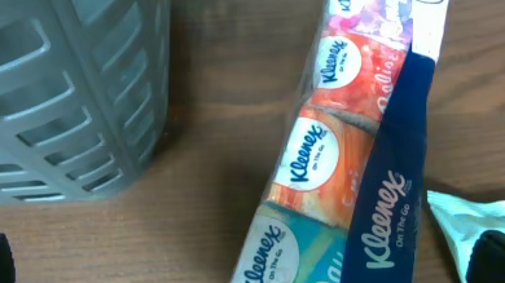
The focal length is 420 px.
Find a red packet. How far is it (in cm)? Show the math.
Position in the image: (326, 151)
Opposite edges: (306, 214), (339, 120)
Span in the image = √((339 − 306)² + (214 − 120)²) = 100 px
Real span ≈ 4.8 cm
Depth = focal length × real span / span in the image = 420 × 4.8 / 100 = 20.2 cm
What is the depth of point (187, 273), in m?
0.23
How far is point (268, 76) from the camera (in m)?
0.29
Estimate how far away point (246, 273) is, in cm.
17.4
